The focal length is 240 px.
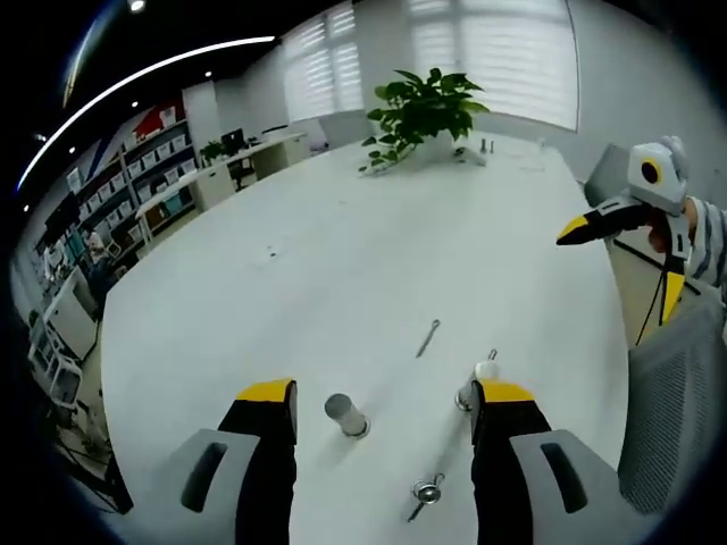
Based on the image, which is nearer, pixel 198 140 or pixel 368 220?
pixel 368 220

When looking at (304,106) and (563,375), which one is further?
(304,106)

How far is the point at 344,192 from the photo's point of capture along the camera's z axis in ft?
1.989

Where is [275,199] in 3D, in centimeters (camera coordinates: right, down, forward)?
(-31.4, -23.8, 64.9)

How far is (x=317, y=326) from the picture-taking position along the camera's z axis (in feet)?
0.918

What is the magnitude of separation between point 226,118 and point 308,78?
2343 millimetres

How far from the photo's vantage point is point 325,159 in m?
0.980

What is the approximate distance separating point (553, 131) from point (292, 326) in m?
2.436

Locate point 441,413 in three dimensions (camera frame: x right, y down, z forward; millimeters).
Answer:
(55, 122, 189)

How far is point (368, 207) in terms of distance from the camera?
516 millimetres

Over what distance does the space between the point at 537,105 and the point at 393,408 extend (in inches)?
97.18

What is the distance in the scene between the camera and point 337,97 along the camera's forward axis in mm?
2500

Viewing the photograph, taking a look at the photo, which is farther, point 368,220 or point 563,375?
point 368,220

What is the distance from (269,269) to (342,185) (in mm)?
382

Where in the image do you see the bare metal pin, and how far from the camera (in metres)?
[343,414], 0.140 metres

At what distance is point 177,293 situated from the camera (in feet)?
1.176

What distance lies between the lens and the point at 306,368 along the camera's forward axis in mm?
237

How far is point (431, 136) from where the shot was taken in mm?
677
